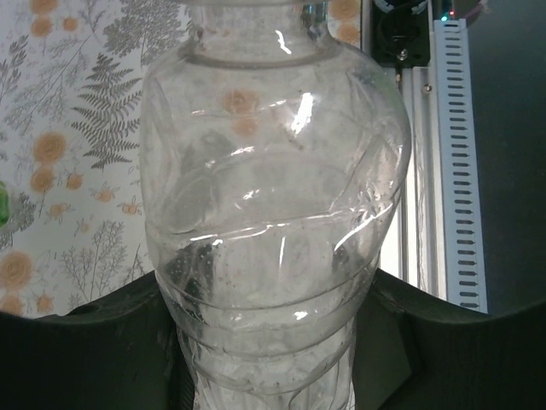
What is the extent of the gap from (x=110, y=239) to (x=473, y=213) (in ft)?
1.329

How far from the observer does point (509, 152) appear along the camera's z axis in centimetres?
38.0

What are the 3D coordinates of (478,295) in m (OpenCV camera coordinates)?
(0.218, 0.094, 0.347)

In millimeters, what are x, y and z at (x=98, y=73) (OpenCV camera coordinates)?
(-218, -169, 422)

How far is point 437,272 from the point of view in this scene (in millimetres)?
354

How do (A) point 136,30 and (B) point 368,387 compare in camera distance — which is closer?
(B) point 368,387

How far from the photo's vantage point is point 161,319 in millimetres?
85

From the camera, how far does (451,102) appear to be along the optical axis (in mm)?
396

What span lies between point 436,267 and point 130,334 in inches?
13.99

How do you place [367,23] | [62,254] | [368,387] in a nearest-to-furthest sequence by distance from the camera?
[368,387], [62,254], [367,23]

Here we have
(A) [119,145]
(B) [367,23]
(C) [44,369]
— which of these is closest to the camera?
(C) [44,369]

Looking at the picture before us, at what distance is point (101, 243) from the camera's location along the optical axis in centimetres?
37.3

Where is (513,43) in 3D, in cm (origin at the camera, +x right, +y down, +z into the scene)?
(30.2, -20.2, 41.1)

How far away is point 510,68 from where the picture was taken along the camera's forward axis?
0.403m

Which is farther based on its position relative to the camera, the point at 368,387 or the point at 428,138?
the point at 428,138

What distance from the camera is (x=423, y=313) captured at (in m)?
0.072

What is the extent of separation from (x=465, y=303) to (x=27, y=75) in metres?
0.587

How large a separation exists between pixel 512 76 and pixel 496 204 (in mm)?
164

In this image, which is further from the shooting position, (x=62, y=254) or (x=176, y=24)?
(x=176, y=24)

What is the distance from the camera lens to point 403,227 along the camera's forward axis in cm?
36.5

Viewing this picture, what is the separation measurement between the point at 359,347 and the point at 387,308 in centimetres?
2.7

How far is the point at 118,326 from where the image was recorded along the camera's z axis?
0.205 ft

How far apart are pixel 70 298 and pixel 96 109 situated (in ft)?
0.739
